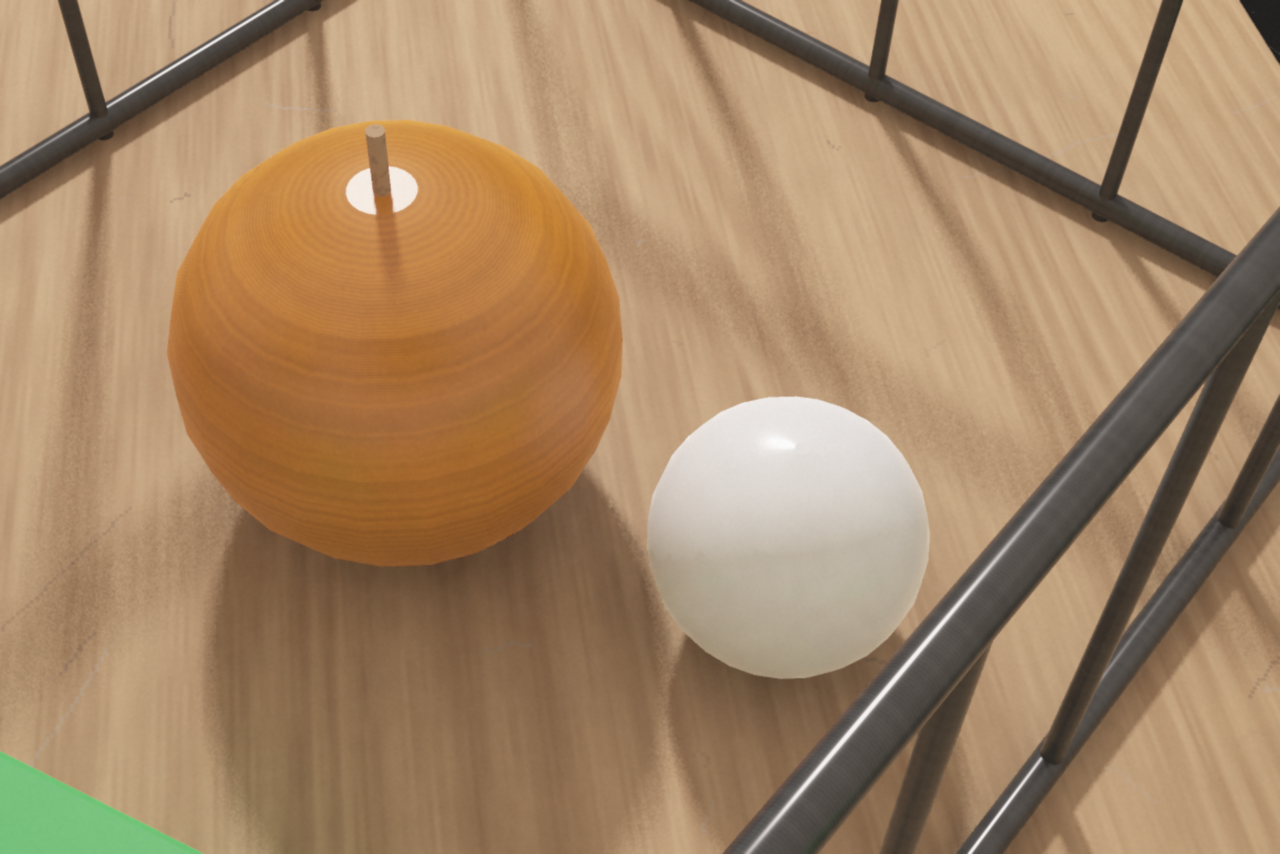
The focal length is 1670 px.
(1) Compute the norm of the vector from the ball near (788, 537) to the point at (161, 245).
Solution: ~14.0 cm
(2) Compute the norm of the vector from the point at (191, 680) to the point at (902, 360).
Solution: ~12.8 cm
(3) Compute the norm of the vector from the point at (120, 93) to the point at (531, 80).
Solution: ~7.8 cm
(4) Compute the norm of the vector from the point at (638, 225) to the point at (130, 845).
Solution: ~15.6 cm
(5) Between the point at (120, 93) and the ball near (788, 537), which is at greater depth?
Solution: I think the point at (120, 93).
